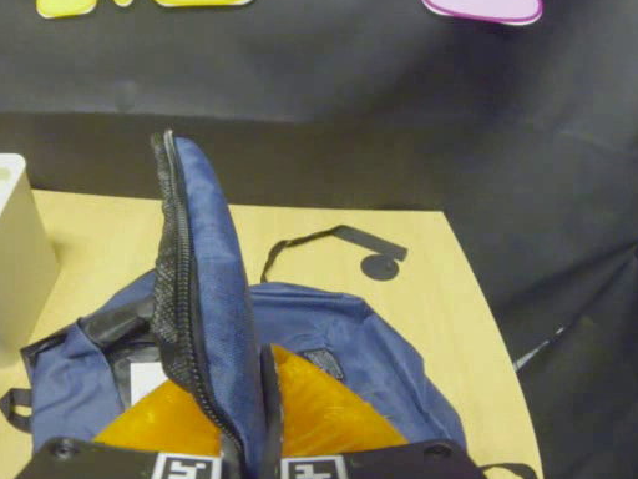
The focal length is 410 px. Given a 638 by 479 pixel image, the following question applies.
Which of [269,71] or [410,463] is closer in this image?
[410,463]

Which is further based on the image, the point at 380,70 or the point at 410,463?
the point at 380,70

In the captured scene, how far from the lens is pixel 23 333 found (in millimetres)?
376

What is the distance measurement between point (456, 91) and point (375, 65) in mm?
129

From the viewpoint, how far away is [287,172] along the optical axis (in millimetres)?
643

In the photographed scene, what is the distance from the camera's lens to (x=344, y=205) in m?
0.698

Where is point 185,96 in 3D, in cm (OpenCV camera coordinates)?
(-19.1, -23.8, 54.4)

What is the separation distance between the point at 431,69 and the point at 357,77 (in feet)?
0.355

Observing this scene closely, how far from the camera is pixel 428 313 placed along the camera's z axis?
1.683 feet

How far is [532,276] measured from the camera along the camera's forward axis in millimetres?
767

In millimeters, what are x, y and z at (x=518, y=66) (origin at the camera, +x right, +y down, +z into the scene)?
(307, -271, 503)

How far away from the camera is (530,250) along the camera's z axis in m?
0.726

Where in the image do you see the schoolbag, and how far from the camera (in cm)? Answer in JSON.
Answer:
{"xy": [329, 338], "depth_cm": 41.8}

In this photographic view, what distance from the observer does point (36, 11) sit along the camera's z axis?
0.436 meters

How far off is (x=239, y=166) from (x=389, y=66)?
28.9 centimetres

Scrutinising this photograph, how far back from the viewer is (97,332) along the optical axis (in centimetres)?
37.1

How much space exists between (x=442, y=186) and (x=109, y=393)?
1.926ft
